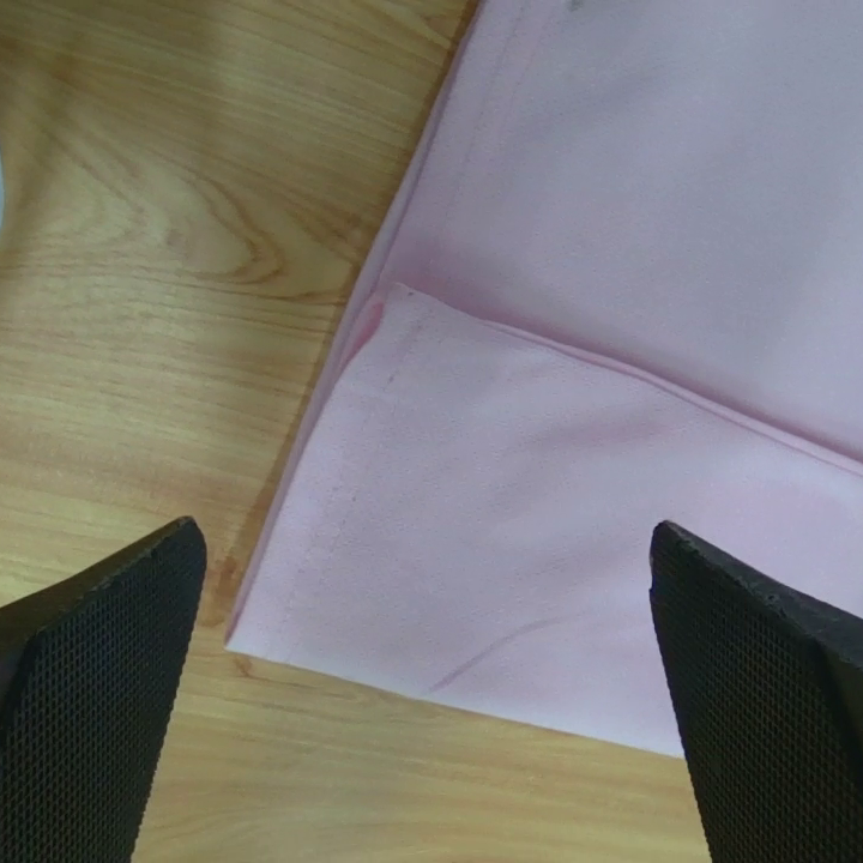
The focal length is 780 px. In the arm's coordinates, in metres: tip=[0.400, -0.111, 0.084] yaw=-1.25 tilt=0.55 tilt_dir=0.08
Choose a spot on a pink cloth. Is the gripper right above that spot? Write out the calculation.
Pink cloth: pixel (767, 303)
Spot straight below the gripper: (390, 420)
Gap right in the image ≈ 0.105 m
Gap up in the image ≈ 0.031 m
Image right, in the arm's axes = (cos(yaw), sin(yaw)) = (cos(-1.25), sin(-1.25)) = (0.315, -0.949)
Image up, in the arm's axes = (-sin(yaw), cos(yaw)) = (0.949, 0.315)
Move = gap right × image right + gap up × image up = 0.105 × (0.315, -0.949) + 0.031 × (0.949, 0.315) = (0.062, -0.090) m
Target = tip + move = (0.400, -0.111) + (0.062, -0.090) = (0.462, -0.201) m
Length of the move = √(0.062² + (-0.090)²) = 0.109 m
Lined up (within 0.02 m)? 0.109 ≥ 0.02, so no
